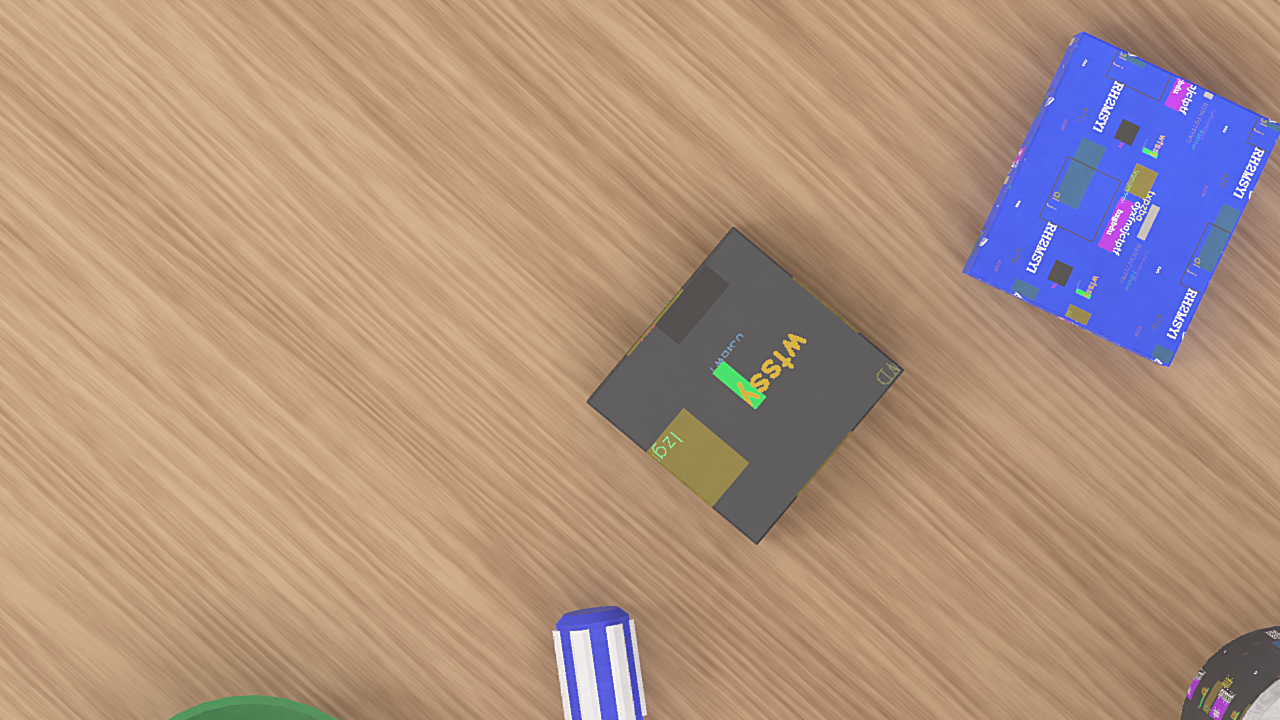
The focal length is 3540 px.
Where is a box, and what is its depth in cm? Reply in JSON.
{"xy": [1122, 198], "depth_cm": 120.9}
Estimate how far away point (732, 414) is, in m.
1.21
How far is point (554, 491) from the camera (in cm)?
124.1
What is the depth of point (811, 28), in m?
1.24
